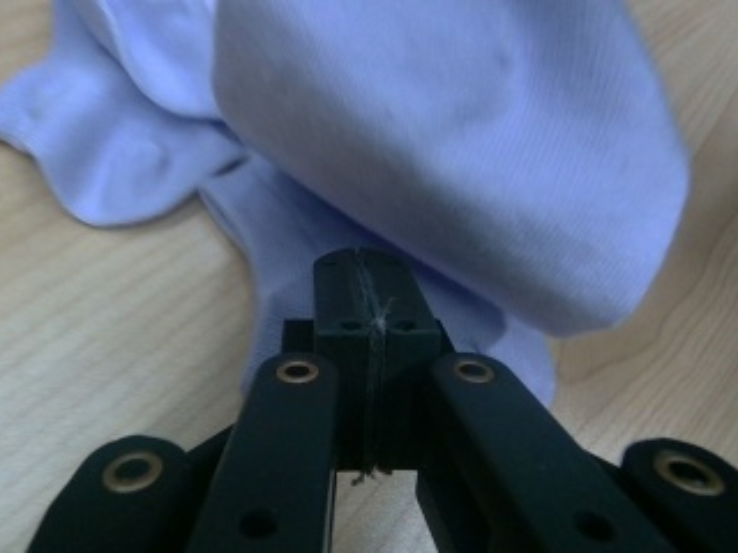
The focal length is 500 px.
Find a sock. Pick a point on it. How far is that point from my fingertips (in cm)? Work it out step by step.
Where the fingertips would meet: pixel (354, 305), depth ≈ 11.2 cm
Sock: pixel (127, 155), depth ≈ 13.7 cm
Ahead = object depth - fingertip depth = 13.7 - 11.2 = 2.5 cm
Right of the fingertips ≈ -6.0 cm
Down from the fingertips ≈ -4.0 cm
Total distance = √(ahead² + right² + down²) = √(2.5² + (-6.0)² + (-4.0)²) = 7.6 cm
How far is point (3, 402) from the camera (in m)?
0.107
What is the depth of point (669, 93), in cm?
19.1
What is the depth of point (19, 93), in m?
0.139
